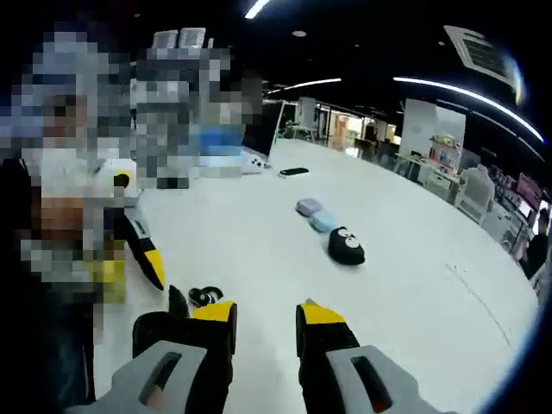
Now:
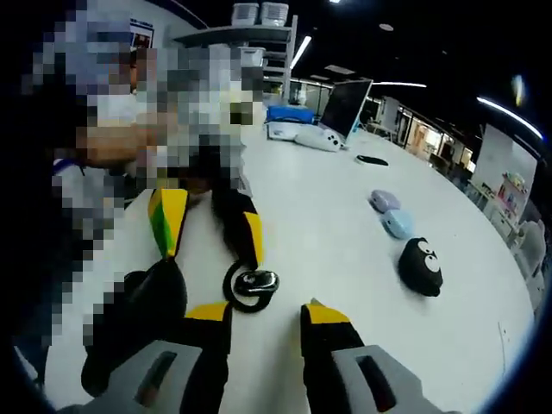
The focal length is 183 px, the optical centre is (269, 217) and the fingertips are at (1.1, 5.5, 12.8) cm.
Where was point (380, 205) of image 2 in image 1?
[305, 211]
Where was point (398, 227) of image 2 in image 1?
[322, 224]
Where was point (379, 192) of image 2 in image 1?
[303, 201]
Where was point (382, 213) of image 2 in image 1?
[308, 216]
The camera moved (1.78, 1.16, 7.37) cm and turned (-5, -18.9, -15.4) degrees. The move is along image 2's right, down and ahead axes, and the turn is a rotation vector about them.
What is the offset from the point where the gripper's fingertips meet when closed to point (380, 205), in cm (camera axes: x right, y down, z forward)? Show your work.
In image 1: (305, 211)
Lens distortion: too large to triangulate
Estimated depth ≈ 24.0 cm
Right of the camera ≈ 16.9 cm
Down from the camera ≈ -1.9 cm
From the fingertips = (right, down, depth) - fingertips = (16.9, -1.9, 24.0) - (1.1, 5.5, 12.8) = (15.8, -7.4, 11.2) cm
Between the fingers? no
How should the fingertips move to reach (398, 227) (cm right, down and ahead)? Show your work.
In image 1: (322, 224)
Lens distortion: too large to triangulate
Estimated depth ≈ 19.3 cm
Right of the camera ≈ 16.7 cm
Down from the camera ≈ 1.2 cm
From the fingertips = (right, down, depth) - fingertips = (16.7, 1.2, 19.3) - (1.1, 5.5, 12.8) = (15.6, -4.3, 6.5) cm
Between the fingers? no
